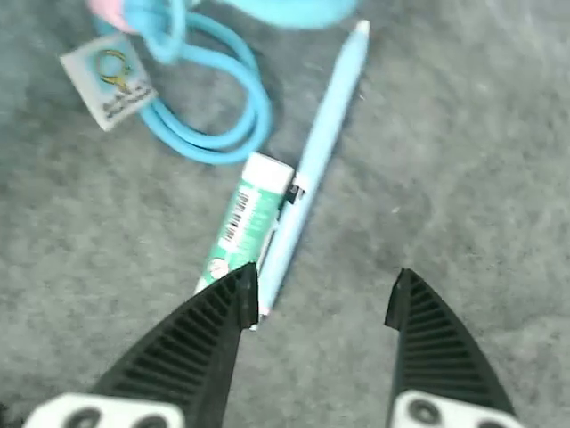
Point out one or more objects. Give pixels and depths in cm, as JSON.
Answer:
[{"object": "green-and-white stick", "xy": [243, 228], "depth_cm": 17.0}, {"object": "light blue pen", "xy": [321, 152], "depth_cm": 17.4}]

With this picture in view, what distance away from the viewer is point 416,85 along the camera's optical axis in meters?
0.177

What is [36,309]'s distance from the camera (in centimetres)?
18.9

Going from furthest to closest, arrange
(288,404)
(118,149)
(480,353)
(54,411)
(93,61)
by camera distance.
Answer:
(288,404) > (118,149) > (93,61) > (480,353) > (54,411)

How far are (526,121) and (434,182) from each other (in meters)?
0.049

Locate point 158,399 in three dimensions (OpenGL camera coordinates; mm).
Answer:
(-26, -36, -78)

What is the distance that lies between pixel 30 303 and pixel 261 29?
16.3cm

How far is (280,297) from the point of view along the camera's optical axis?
0.634 feet

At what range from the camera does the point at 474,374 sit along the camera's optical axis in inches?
3.36

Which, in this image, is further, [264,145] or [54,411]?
[264,145]

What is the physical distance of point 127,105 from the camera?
6.47 inches

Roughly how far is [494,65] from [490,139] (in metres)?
0.032

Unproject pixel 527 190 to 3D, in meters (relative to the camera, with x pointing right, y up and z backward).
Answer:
(0.110, 0.011, -0.189)

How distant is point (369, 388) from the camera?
20.5 centimetres

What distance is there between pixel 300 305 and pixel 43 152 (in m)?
0.134

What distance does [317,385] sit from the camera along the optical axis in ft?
0.666

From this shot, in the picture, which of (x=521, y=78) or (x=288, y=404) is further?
(x=288, y=404)

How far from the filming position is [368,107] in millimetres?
178
